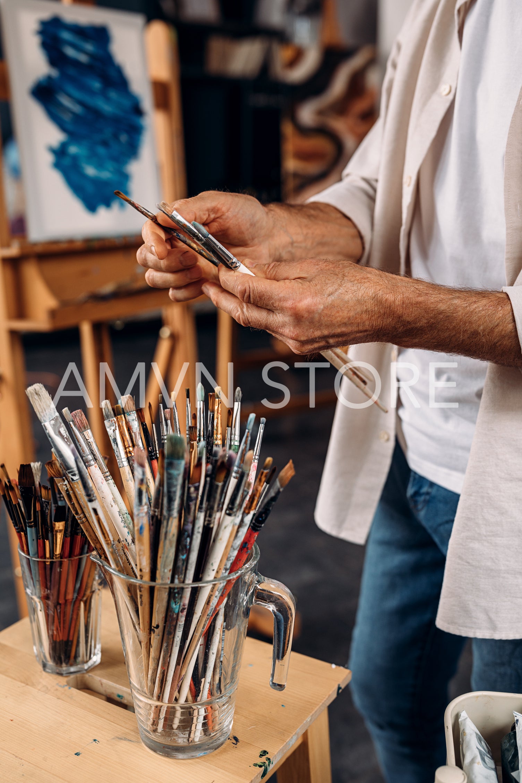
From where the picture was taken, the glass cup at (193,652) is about 0.811 m away.
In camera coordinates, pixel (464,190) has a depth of 1.074 m.
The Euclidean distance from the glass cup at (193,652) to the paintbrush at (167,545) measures 0.093 m.
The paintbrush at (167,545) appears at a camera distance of 0.783 m.
